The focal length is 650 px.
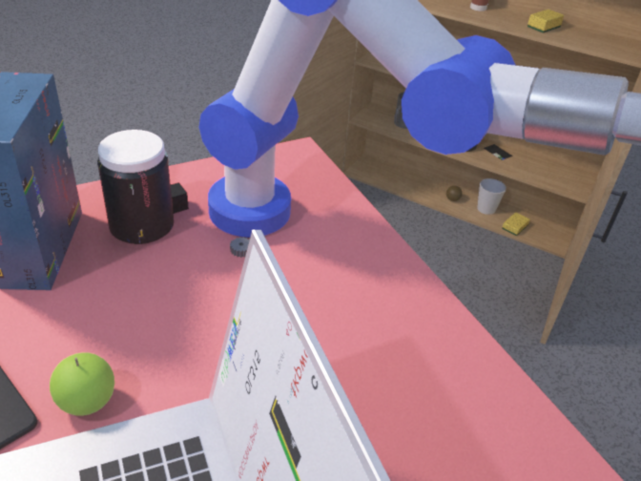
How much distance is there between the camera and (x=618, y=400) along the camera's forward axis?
1.71 m

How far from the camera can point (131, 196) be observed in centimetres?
78.9

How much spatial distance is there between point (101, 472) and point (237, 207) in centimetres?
38.8

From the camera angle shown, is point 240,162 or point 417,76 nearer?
point 417,76

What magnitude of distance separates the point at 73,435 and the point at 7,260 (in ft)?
0.79

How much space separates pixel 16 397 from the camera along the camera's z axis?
2.108 feet

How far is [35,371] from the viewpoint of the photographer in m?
0.68

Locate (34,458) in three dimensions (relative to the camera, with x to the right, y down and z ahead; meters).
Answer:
(-0.262, 0.200, 0.589)

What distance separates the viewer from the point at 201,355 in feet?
2.33

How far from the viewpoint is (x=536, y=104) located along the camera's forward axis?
59.0 centimetres

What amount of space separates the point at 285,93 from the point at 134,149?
200 mm

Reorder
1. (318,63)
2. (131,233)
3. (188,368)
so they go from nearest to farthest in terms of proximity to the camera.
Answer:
(188,368)
(131,233)
(318,63)

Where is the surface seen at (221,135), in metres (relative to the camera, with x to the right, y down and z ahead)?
(-0.121, -0.128, 0.791)

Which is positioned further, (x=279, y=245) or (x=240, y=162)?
(x=279, y=245)

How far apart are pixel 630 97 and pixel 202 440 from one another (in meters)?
0.49

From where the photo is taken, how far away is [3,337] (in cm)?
71.0

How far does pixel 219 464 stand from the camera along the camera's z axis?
1.966ft
